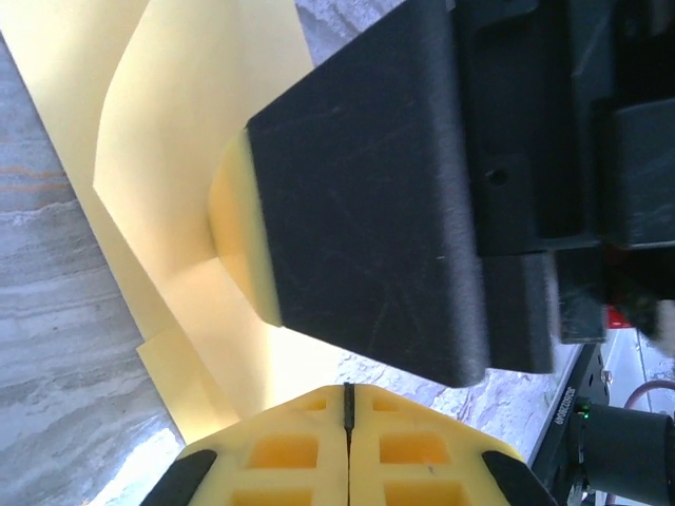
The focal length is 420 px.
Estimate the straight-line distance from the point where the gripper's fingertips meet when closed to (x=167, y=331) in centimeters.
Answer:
5.3

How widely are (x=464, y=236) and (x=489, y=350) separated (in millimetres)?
22

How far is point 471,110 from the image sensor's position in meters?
0.06

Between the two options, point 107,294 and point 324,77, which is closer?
point 324,77

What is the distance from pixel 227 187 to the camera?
0.08m

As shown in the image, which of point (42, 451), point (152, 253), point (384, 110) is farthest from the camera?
point (152, 253)

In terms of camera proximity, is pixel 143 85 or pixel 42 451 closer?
pixel 42 451

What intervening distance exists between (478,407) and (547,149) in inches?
7.95

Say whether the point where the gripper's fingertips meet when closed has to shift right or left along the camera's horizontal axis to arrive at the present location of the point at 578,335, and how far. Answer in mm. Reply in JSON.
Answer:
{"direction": "right", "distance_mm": 47}

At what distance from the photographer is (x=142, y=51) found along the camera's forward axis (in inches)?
4.37

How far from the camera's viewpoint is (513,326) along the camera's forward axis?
0.07 meters

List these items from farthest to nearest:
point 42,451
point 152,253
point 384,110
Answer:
1. point 152,253
2. point 42,451
3. point 384,110

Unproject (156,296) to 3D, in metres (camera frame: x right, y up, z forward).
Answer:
(-0.049, -0.011, 0.109)

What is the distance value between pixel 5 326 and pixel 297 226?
0.07 meters

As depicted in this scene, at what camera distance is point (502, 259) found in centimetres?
6.6

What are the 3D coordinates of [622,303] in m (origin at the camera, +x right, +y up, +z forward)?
(0.052, -0.009, 0.076)

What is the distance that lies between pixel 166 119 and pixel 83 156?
0.03 meters

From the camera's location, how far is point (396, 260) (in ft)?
0.22

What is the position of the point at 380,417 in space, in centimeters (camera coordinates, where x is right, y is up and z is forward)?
(0.7, -2.9, 7.4)

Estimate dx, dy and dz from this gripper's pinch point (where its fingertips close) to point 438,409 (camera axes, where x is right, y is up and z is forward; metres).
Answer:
(0.045, -0.041, 0.108)

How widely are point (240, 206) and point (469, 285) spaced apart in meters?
0.04

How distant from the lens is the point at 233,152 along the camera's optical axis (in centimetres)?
7.2

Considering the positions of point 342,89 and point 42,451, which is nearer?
point 342,89

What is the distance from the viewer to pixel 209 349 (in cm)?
11.9

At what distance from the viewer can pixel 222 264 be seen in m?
0.12

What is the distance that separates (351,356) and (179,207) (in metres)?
0.09

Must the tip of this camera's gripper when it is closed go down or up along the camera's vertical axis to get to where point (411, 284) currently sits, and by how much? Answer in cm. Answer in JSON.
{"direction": "up", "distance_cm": 3.0}
